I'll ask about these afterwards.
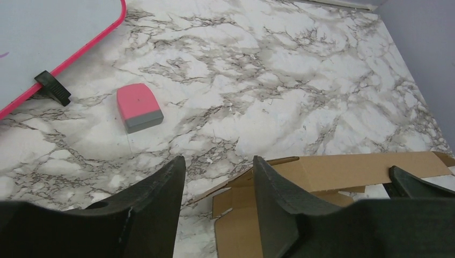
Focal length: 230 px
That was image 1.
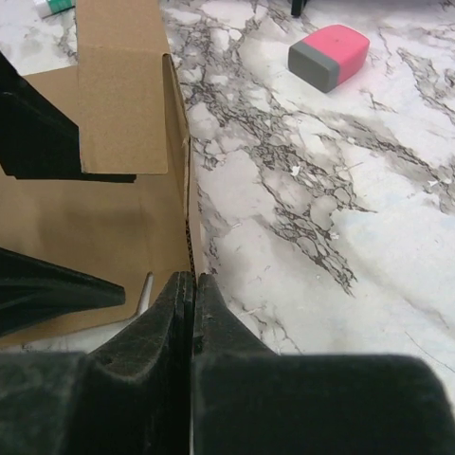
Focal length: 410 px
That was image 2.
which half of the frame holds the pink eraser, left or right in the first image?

left

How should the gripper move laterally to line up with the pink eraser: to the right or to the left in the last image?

right

